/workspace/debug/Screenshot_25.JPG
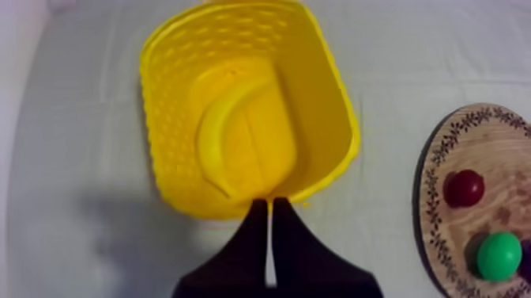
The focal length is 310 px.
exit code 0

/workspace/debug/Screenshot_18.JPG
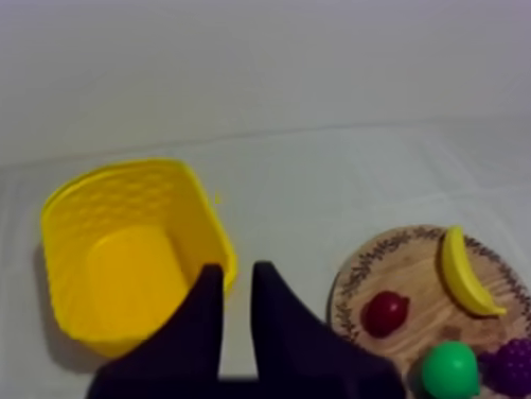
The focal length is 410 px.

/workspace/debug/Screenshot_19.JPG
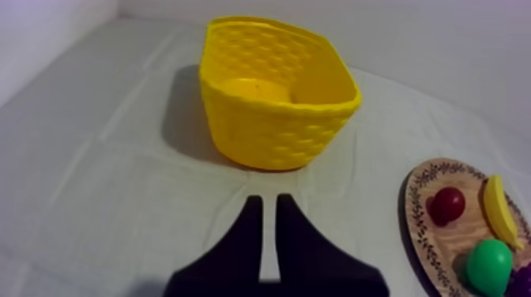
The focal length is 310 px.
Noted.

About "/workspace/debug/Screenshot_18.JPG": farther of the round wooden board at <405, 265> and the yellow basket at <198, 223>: The round wooden board.
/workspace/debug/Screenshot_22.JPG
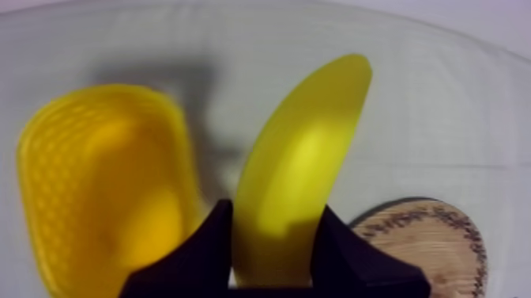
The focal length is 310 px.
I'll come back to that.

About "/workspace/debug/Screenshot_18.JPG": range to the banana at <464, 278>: 0.507 m.
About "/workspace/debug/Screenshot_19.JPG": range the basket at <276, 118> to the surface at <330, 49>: 0.202 m.
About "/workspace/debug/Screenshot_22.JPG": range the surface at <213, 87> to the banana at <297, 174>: 0.287 m.
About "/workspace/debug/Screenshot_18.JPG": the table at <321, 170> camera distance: 0.693 m.
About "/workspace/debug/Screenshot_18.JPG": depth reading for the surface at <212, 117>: 0.698 m.
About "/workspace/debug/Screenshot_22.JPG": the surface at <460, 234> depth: 0.374 m.
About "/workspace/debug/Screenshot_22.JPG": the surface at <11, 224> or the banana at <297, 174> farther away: The surface at <11, 224>.
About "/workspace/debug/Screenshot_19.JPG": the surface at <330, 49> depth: 0.448 m.
